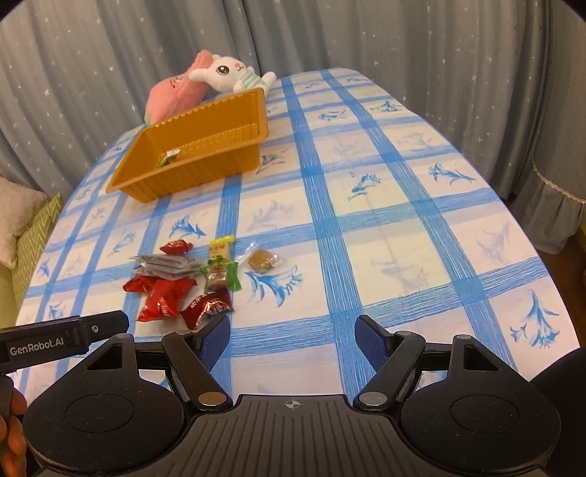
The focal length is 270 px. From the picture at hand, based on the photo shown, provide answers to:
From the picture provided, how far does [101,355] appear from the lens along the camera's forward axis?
0.216 ft

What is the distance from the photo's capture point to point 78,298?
0.303 metres

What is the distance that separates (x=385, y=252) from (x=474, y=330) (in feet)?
0.374

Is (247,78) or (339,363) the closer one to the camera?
(339,363)

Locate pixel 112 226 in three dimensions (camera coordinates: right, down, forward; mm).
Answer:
(-303, -45, 389)

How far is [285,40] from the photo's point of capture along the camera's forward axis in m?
0.618

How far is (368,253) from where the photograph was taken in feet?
0.849

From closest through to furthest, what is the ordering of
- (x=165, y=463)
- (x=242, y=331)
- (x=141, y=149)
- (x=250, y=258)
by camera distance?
(x=165, y=463) → (x=242, y=331) → (x=250, y=258) → (x=141, y=149)

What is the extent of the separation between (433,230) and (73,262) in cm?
53.1

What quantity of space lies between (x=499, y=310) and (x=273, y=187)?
0.300m

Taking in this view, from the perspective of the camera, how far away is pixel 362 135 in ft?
1.302

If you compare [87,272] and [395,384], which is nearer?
[395,384]

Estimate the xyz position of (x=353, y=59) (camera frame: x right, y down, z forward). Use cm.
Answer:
(19.8, -63.2, 71.7)

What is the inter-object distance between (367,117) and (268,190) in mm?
240

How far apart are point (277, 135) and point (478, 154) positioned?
3.301ft

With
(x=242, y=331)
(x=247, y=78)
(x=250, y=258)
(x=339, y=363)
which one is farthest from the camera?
(x=247, y=78)

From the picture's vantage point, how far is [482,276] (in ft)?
0.695

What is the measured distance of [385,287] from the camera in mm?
232

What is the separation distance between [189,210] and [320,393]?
0.965ft

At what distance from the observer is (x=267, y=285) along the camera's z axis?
0.261 metres

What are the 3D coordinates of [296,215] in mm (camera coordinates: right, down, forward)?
(5, -44, 311)

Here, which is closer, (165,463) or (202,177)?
(165,463)

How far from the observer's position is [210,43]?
0.585 meters
